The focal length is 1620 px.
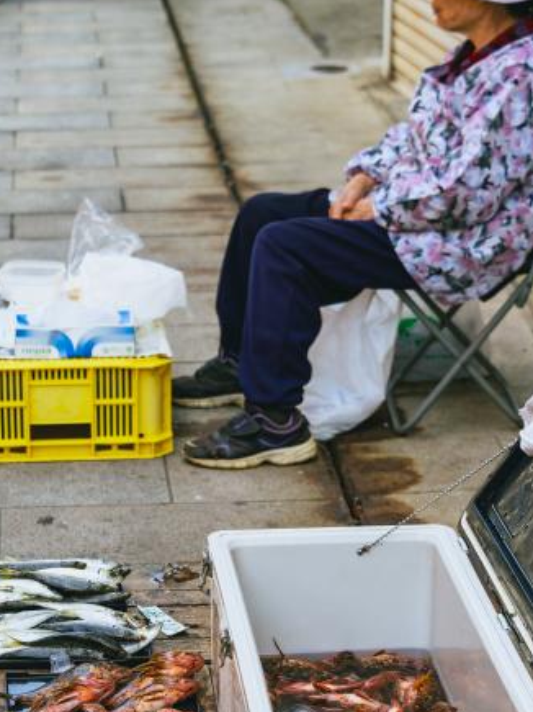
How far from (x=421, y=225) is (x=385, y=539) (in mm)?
1753

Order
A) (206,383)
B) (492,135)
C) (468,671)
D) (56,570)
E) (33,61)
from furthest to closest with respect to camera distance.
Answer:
(33,61) > (206,383) > (492,135) > (56,570) > (468,671)

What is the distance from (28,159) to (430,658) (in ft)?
19.2

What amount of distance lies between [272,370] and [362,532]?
5.51 ft

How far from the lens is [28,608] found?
151 inches

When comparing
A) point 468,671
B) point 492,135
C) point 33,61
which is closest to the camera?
point 468,671

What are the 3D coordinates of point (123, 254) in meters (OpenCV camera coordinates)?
(-0.49, -0.34, 5.53)

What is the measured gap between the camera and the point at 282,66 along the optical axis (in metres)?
11.2

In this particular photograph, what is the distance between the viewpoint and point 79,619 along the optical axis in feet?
12.4

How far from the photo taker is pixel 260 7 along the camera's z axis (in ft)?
43.5

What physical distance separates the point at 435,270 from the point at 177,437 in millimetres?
1085

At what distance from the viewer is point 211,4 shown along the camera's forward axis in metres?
13.5

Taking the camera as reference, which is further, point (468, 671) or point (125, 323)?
point (125, 323)

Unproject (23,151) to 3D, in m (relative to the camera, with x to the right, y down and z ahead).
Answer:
(-1.36, -1.14, 9.09)

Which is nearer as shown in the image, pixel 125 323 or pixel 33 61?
pixel 125 323

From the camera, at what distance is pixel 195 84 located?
10769 millimetres

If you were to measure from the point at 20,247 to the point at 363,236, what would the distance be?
273cm

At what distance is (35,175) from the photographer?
339 inches

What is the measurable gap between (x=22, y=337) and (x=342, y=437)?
117cm

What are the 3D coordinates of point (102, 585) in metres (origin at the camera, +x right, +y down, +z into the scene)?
(-0.41, 0.57, 4.03)

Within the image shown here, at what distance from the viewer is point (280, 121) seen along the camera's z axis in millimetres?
9775

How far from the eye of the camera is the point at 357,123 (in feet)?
31.7

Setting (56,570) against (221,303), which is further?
(221,303)
